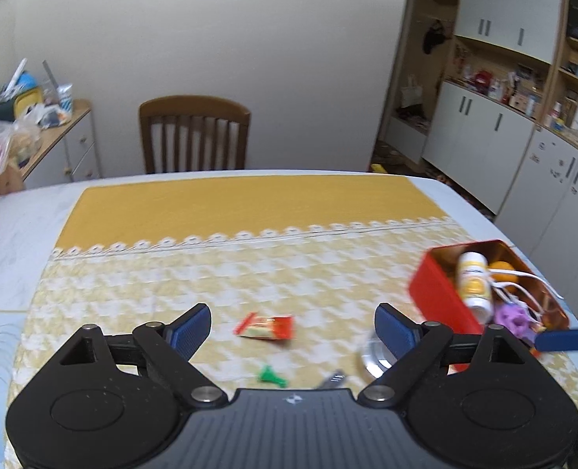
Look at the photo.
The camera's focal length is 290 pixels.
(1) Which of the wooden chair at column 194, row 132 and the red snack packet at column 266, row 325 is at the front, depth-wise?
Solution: The red snack packet.
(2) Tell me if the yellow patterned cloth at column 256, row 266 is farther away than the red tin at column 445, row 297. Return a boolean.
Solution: True
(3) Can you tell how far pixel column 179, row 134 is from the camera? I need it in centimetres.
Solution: 103.2 centimetres.
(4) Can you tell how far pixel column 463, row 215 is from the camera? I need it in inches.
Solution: 21.2 inches.
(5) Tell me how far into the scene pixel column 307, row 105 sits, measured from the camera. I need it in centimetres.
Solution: 116.3 centimetres.
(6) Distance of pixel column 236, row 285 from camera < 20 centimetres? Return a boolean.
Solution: False
